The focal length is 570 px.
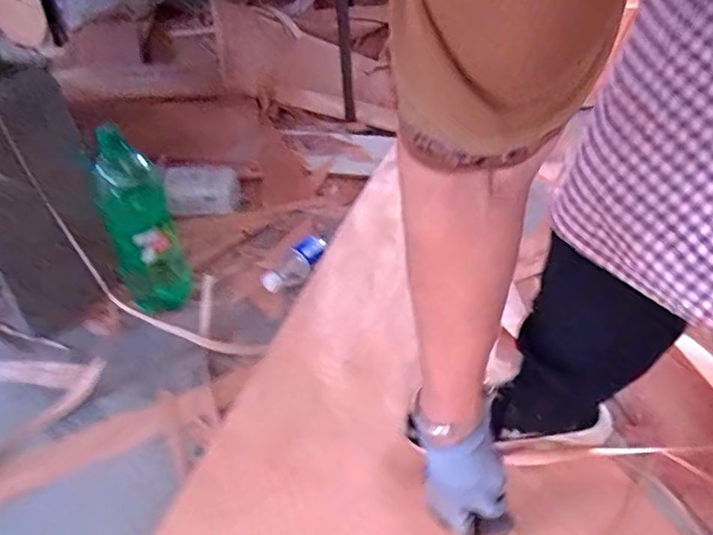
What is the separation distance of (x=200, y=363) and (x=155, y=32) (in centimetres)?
115.7

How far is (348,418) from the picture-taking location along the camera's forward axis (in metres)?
0.789

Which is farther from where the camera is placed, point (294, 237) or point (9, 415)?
point (294, 237)

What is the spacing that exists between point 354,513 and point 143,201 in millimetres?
564

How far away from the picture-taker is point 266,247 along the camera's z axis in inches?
43.17

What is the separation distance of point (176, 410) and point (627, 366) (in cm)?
59.2

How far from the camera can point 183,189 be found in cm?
114.1

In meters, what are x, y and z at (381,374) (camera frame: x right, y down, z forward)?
(0.037, 0.159, 0.855)

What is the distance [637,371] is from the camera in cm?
62.8

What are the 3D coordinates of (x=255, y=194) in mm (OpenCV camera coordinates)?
(-211, -153, 1203)

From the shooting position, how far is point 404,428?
2.533 feet

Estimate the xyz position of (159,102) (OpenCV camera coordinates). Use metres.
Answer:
(-0.428, -0.358, 1.246)

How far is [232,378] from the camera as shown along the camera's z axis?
2.808 ft

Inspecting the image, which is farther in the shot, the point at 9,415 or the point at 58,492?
the point at 9,415

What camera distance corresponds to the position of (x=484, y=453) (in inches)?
16.55

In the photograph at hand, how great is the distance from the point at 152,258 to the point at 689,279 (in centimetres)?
72.7

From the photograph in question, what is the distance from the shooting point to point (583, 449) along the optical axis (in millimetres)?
726

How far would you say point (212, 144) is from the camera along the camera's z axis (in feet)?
4.033

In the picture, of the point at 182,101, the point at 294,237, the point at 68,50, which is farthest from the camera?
the point at 68,50

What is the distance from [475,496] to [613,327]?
0.282m

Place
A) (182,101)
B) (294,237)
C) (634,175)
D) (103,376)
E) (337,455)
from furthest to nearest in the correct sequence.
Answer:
(182,101), (294,237), (103,376), (337,455), (634,175)

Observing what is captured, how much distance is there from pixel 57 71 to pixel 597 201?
1359mm

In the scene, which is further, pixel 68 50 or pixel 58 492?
pixel 68 50
